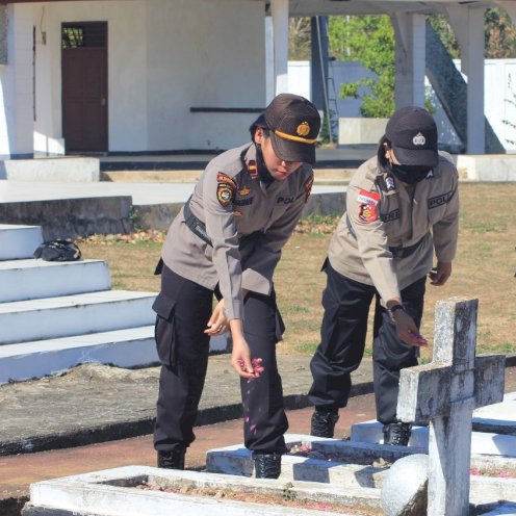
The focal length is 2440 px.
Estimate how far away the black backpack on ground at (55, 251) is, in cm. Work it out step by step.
Endpoints: (34, 251), (81, 251)
Actual span ≈ 31.3 cm
Span in pixels = 81 - 34 = 47 px
Depth = focal length * actual span / span in pixels = 2440 * 31.3 / 47 = 1624.9 cm
